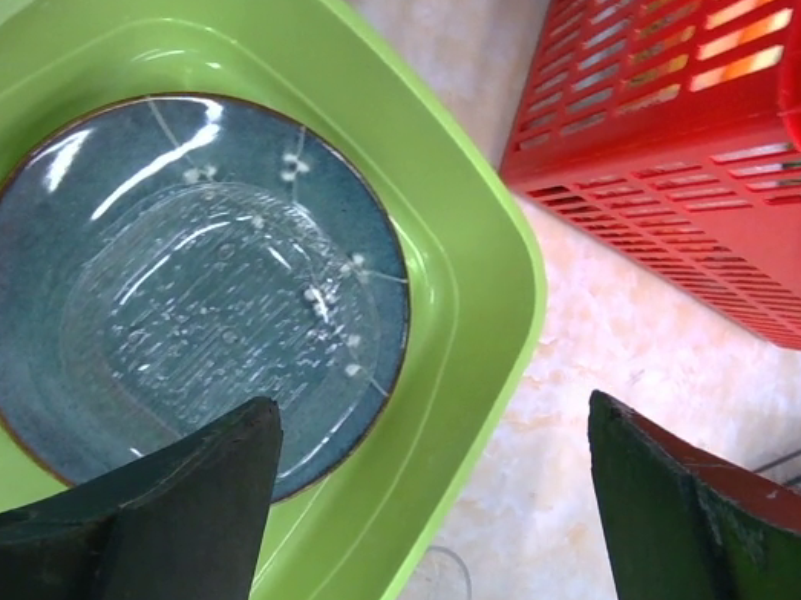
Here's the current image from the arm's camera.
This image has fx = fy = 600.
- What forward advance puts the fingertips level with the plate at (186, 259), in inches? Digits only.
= 5.4
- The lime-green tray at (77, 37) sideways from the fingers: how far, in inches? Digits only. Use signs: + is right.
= -6.1
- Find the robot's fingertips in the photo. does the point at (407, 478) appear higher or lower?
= lower
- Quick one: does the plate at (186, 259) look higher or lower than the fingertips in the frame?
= higher
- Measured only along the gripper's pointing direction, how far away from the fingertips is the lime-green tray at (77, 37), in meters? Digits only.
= 0.179
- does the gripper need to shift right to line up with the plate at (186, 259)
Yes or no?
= no
